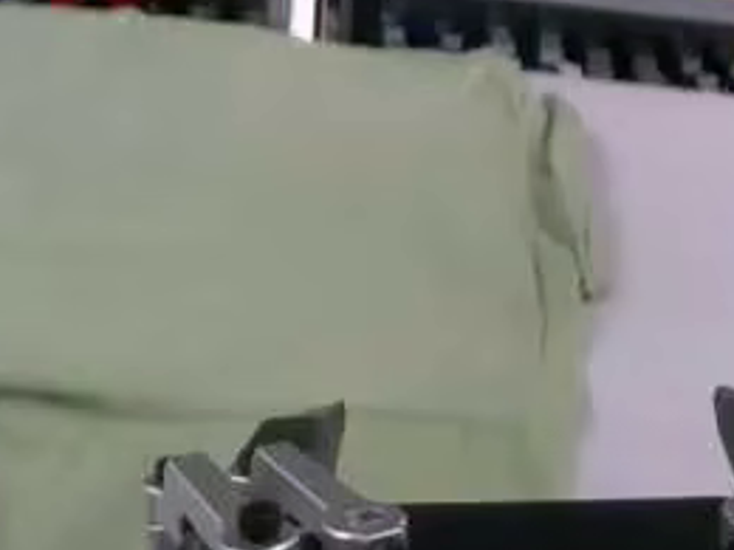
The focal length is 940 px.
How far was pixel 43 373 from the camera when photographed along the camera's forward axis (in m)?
0.332

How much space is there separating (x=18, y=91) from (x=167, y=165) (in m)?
0.103

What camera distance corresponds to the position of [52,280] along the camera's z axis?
1.217 ft

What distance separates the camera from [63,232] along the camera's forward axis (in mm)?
396

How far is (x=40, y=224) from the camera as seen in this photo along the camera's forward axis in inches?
15.70

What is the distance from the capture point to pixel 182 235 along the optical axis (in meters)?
0.395

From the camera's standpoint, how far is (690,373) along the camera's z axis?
1.163 feet

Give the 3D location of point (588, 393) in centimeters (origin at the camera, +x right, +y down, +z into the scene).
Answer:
(8.2, 4.4, 33.9)

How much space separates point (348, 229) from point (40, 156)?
14.5 centimetres

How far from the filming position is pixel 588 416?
32.9cm

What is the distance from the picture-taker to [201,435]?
1.033ft

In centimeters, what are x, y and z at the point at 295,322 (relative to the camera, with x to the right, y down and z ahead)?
(-2.5, 1.7, 35.5)

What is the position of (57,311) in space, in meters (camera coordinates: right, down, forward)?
(-0.108, 0.012, 0.357)

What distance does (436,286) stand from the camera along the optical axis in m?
0.375

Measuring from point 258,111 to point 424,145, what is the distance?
8.6 centimetres
